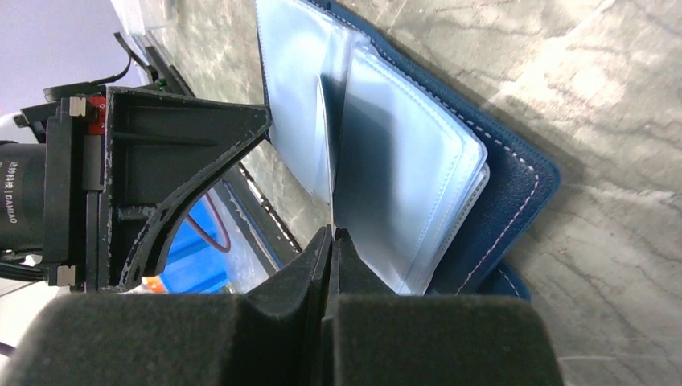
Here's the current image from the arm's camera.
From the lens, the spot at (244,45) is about 21.9 cm away.
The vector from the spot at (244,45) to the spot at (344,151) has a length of 11.8 cm.
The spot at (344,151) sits 15.4 cm from the camera.
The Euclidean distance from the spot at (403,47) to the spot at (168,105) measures 13.7 cm.
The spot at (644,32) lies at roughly 6.4 cm from the camera.
